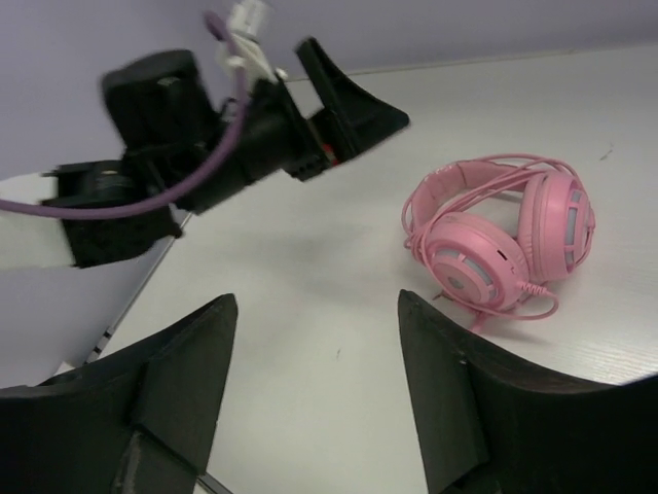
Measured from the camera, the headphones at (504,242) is 35.1 cm away.
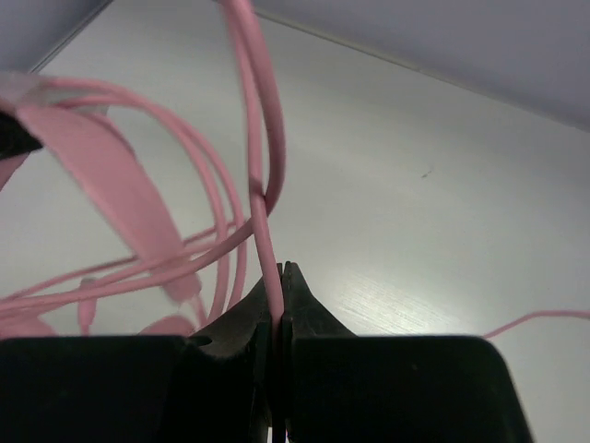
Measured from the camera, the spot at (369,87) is 60.0 cm away.
